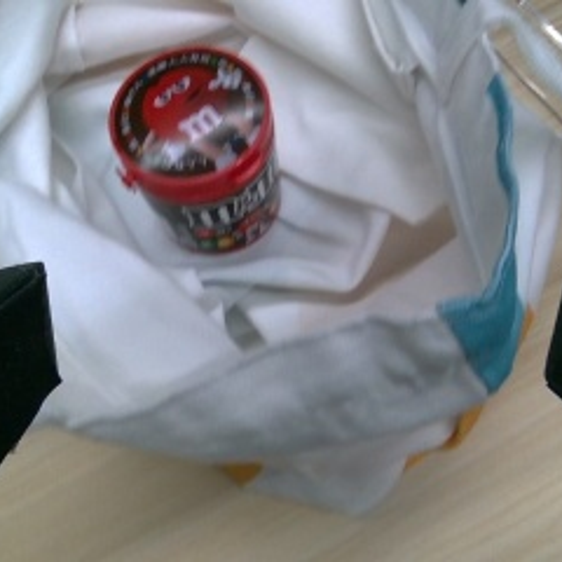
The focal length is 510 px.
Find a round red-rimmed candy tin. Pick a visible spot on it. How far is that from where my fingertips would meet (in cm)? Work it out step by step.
Where the fingertips would meet: at (310, 290), depth ≈ 11.2 cm
Round red-rimmed candy tin: at (190, 113), depth ≈ 19.2 cm
Forward = object depth - fingertip depth = 19.2 - 11.2 = 8.0 cm
Right of the fingertips ≈ -3.8 cm
Down from the fingertips ≈ -6.6 cm
Total distance = sqrt(forward^2 + right^2 + down^2) = sqrt(8.0^2 + (-3.8)^2 + (-6.6)^2) = 11.0 cm
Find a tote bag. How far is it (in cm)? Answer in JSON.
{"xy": [296, 359], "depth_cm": 14.0}
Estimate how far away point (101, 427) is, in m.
0.147
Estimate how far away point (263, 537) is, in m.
0.216
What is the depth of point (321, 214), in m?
0.254
